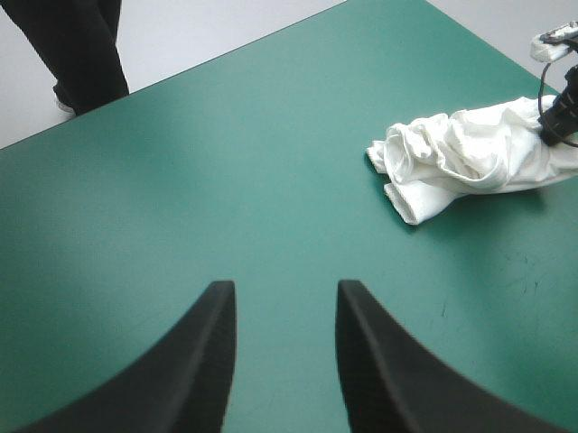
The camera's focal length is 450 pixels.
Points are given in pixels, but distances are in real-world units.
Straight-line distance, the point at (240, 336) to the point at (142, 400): 44 cm.
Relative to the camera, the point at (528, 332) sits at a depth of 51 cm.
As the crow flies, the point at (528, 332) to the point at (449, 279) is 10 cm.
